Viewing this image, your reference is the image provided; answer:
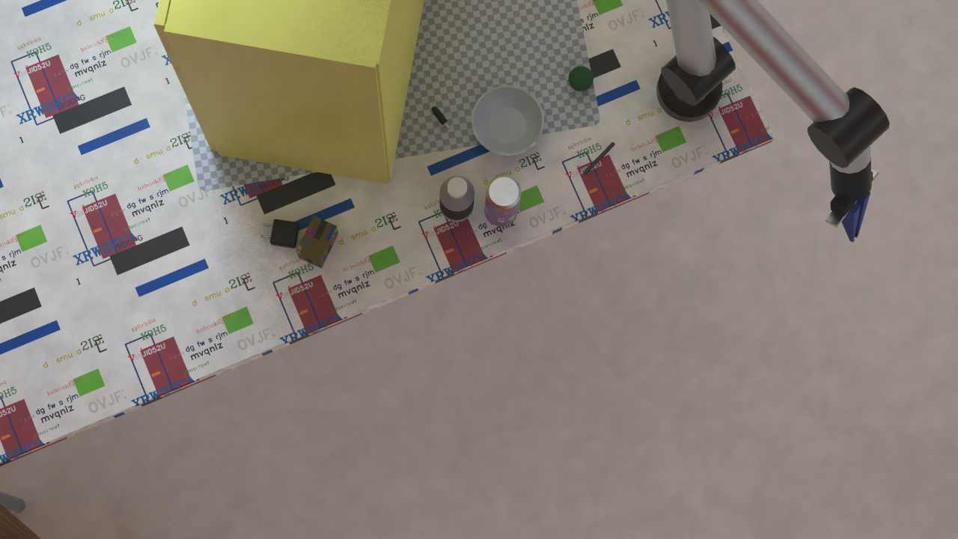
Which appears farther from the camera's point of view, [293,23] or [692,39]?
[692,39]

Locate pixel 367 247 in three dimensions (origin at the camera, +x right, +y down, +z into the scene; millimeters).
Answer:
(-175, -35, 3080)

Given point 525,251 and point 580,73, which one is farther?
point 525,251

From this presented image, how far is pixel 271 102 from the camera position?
8.946ft

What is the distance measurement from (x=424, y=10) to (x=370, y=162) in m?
0.319

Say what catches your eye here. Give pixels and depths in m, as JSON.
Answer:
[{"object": "plug", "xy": [440, 117], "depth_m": 3.110}, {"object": "box", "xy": [317, 242], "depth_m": 3.019}]

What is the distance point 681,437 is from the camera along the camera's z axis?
12.548 ft

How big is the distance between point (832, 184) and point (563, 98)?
0.489m

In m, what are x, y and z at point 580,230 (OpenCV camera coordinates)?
(0.201, -0.076, 3.897)

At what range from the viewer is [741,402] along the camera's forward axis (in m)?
3.840

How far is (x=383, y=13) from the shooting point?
248.7 cm

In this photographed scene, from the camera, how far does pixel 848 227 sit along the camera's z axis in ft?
9.704

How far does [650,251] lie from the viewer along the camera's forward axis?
3892 millimetres

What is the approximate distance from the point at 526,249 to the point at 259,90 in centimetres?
129.1

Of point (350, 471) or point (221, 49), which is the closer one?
point (221, 49)

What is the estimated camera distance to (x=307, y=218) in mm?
3087

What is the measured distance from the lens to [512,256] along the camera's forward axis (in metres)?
3.885

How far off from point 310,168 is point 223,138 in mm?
160
